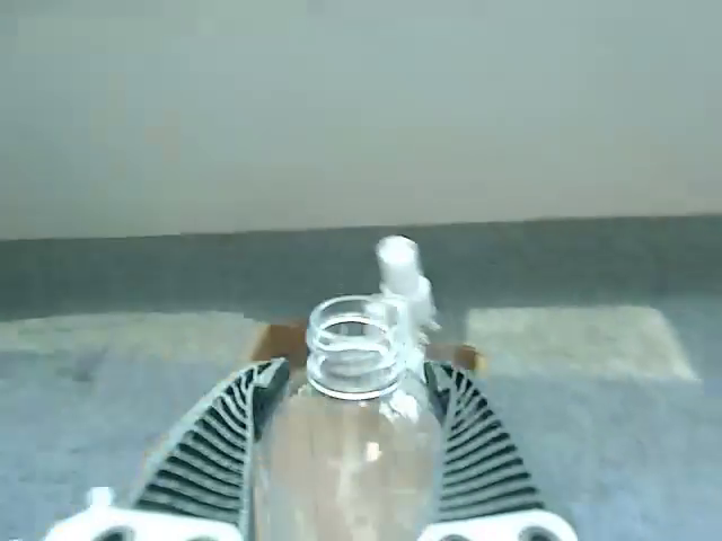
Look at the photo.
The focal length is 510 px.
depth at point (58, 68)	41.5cm
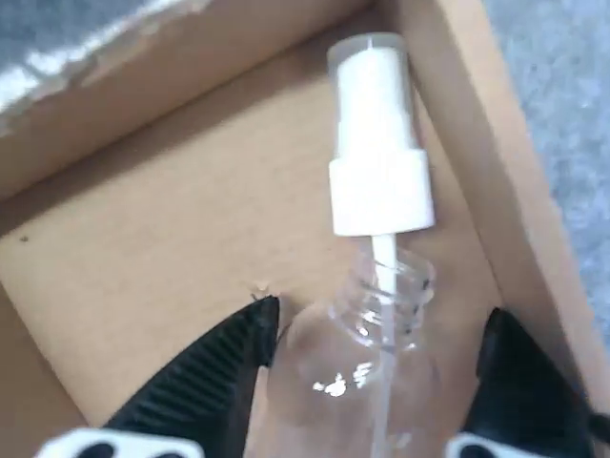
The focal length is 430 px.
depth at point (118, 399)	14.1cm
